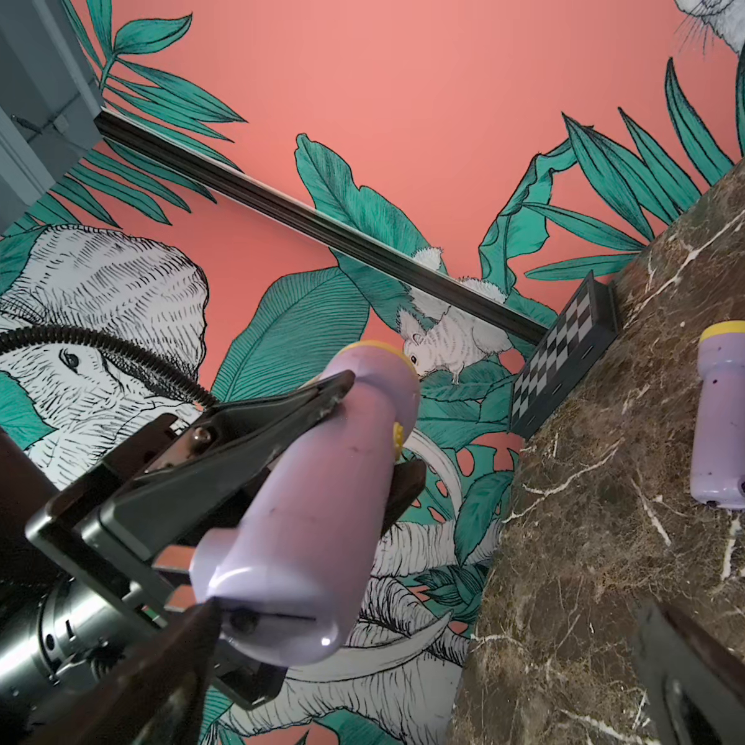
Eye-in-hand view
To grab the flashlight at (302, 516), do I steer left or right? Left, that's it.
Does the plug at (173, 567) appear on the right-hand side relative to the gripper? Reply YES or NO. NO.
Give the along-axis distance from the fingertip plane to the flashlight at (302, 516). Roughly 15 mm ahead of the tips.
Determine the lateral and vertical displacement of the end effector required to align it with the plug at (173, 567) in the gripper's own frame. It's 81 mm to the left and 20 mm down.
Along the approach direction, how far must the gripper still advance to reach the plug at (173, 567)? Looks like 31 mm.
